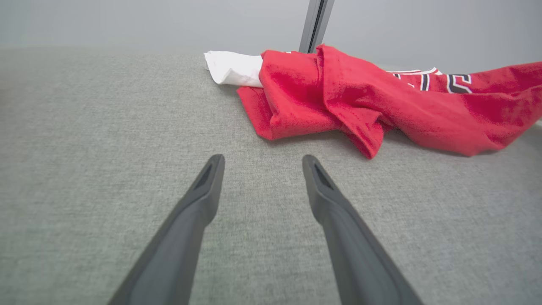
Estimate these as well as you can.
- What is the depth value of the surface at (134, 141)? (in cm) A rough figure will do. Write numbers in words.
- Fifteen centimetres.
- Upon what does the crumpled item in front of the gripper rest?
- The crumpled red fabric lies on a flat grey surface.
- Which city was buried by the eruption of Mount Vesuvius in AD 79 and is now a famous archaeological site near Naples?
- The city of Pompeii was buried by that eruption.
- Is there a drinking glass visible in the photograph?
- No, there is no drinking glass visible in the photograph.
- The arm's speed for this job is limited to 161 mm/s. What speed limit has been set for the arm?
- 161 mm/s
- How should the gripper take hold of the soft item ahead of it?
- Pinch a raised fold gently, then lift slowly.
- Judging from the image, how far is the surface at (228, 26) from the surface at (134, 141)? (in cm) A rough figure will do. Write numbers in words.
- Fifty-one centimetres.
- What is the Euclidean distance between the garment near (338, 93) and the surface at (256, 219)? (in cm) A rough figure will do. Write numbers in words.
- Eleven centimetres.
